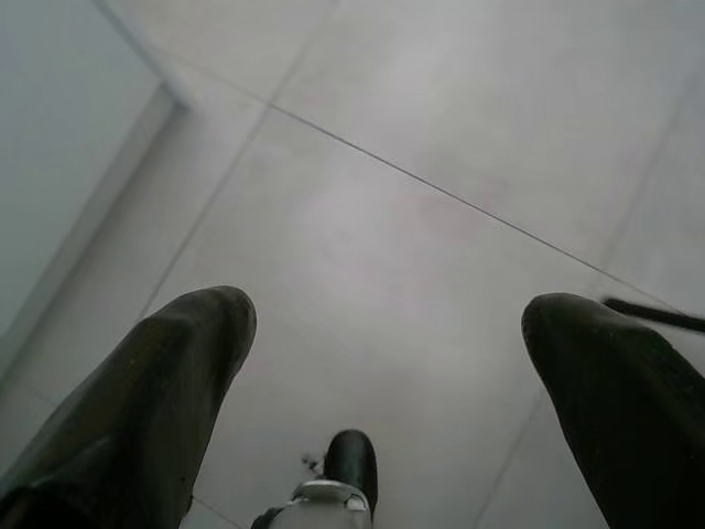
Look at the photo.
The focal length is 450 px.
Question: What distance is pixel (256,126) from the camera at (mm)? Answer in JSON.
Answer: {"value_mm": 666}

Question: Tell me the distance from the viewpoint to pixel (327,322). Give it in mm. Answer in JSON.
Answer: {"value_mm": 626}

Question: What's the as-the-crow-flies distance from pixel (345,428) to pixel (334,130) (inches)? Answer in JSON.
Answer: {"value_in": 16.7}

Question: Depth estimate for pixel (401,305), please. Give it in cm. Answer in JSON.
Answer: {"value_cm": 62.8}

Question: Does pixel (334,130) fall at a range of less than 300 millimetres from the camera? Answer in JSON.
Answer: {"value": false}

